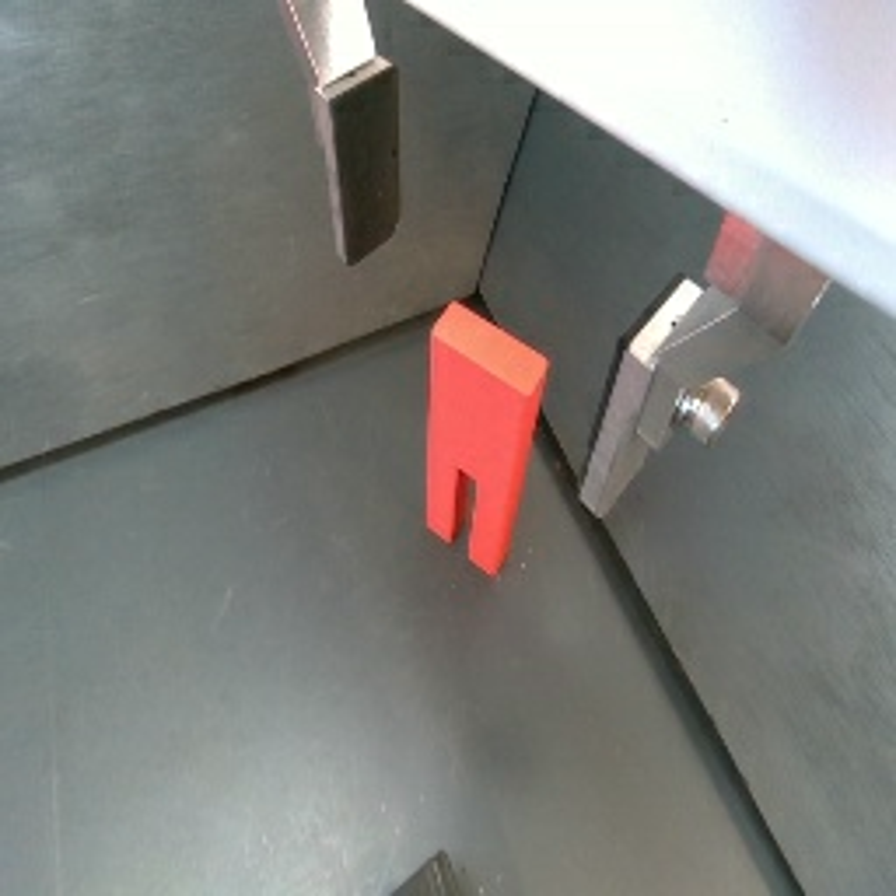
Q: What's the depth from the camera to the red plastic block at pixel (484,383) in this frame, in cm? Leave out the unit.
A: 19.1
